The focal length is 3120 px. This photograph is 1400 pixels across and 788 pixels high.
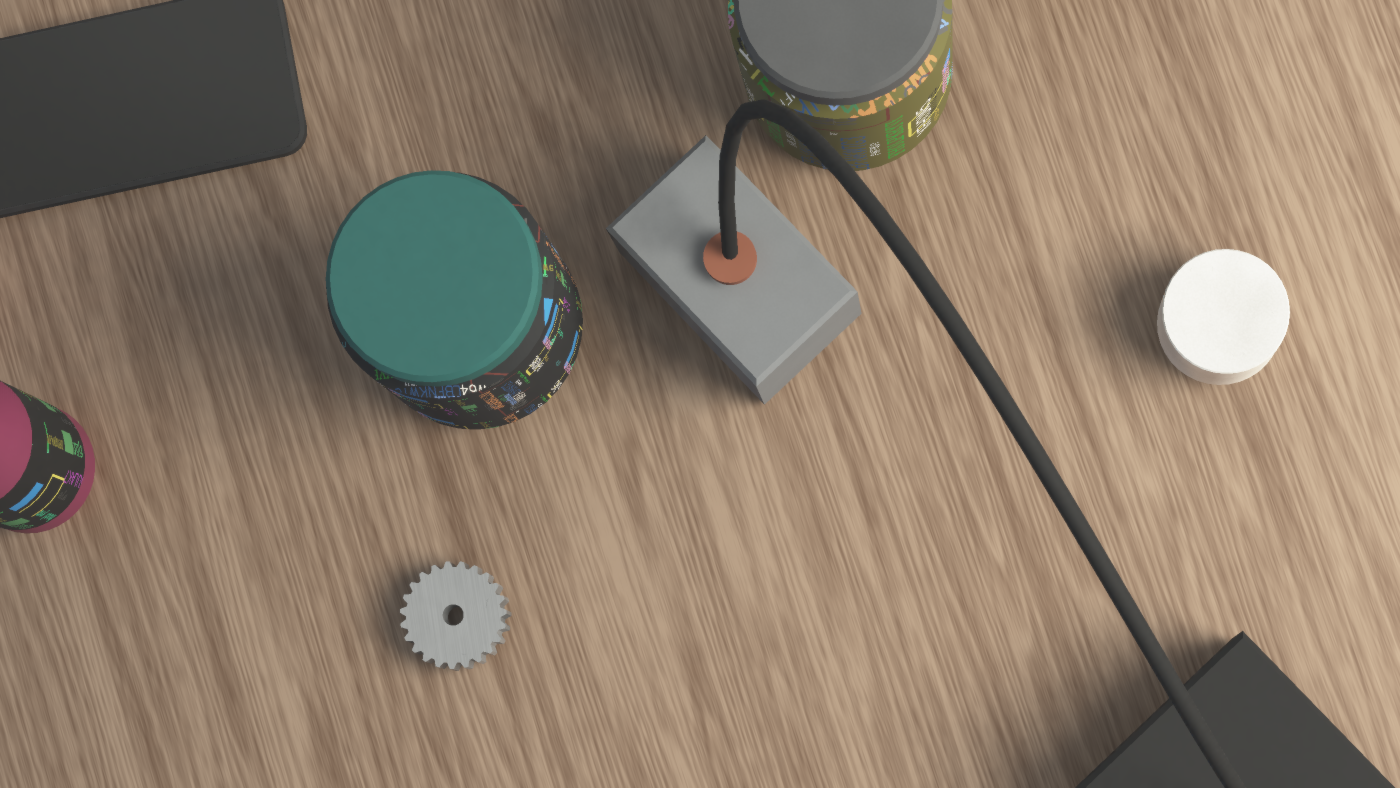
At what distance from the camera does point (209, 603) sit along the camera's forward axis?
1.25m

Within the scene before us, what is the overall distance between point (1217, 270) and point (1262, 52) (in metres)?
0.10

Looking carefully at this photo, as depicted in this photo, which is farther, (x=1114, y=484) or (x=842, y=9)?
(x=1114, y=484)

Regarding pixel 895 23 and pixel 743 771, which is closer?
pixel 895 23

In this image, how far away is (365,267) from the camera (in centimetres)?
114.0

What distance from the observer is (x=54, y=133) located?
1.27 meters

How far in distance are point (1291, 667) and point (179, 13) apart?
51.7 cm

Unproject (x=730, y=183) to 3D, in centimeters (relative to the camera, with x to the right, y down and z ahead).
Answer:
(1.1, -7.7, 113.9)

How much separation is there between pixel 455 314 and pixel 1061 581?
0.27 meters

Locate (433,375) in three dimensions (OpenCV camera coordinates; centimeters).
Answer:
(-9.7, -0.7, 113.2)

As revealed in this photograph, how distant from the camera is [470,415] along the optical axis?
1200 mm

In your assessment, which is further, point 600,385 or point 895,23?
point 600,385

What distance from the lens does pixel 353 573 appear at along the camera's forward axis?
124.2cm

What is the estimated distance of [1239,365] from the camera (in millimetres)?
1194

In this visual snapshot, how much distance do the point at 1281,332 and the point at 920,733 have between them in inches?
8.21

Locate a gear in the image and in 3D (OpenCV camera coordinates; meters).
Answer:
(437, 607), at (-0.103, 0.084, 1.224)

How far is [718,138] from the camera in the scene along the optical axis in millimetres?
1255

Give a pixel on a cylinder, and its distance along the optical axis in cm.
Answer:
[1223, 316], 119.7 cm

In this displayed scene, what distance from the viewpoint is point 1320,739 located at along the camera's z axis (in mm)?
1155
